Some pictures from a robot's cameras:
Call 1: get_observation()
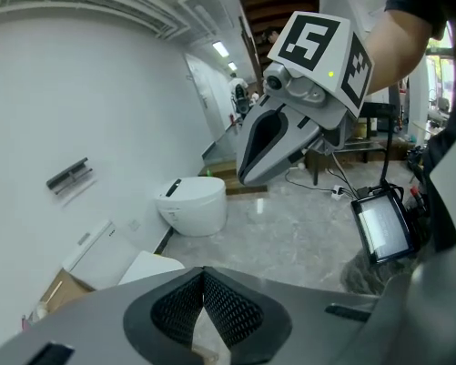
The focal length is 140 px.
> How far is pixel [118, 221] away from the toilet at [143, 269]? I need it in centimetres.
48.9 cm
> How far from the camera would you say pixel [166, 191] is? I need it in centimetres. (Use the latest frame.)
116.0 cm
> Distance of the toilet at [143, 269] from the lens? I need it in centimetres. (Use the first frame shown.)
58.8 cm
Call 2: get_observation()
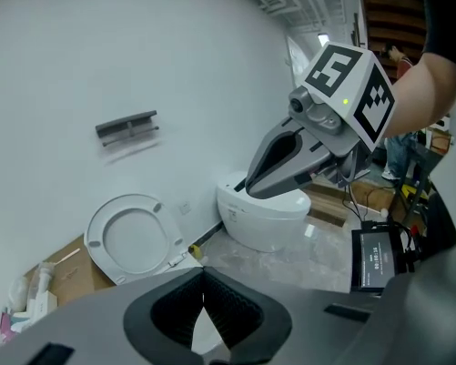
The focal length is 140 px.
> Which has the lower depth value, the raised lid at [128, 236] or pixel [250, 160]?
the raised lid at [128, 236]
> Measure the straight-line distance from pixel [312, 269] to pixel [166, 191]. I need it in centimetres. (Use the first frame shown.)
131.2 cm
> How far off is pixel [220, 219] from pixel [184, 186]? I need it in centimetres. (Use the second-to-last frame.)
45.5 cm
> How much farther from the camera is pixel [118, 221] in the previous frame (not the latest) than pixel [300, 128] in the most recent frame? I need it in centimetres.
67.0 cm
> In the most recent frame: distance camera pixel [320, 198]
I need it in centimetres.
142.8 cm
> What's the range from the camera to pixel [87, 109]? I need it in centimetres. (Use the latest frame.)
39.8 cm
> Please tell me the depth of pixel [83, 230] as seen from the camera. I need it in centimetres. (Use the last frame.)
44.1 cm
